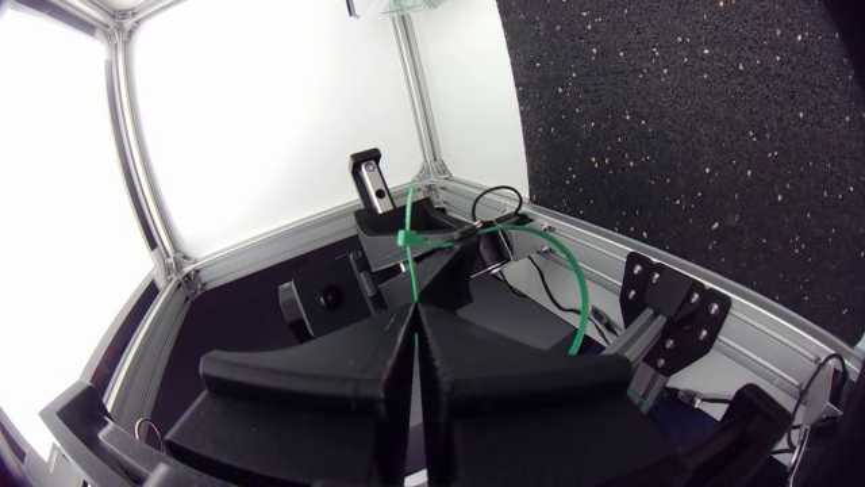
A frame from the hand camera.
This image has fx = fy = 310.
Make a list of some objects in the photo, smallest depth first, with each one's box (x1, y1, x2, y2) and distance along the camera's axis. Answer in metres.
1. aluminum frame: [188, 184, 434, 289]; 0.751 m
2. aluminum frame: [392, 14, 451, 181]; 0.812 m

